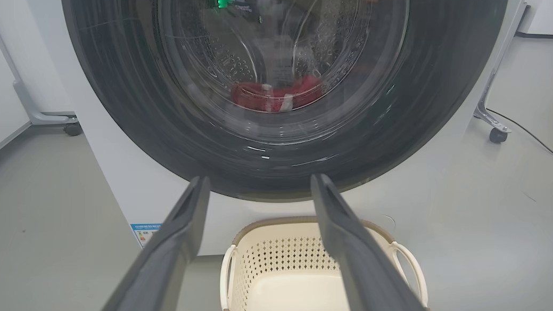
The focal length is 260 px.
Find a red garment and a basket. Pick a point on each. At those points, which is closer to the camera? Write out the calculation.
Red garment: at (254, 95), depth ≈ 42.8 cm
Basket: at (283, 294), depth ≈ 47.3 cm
Depths: 42.8 < 47.3
Closer to the camera: red garment
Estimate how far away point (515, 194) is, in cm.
68.3
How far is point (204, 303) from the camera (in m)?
0.466
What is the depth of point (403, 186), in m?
0.432
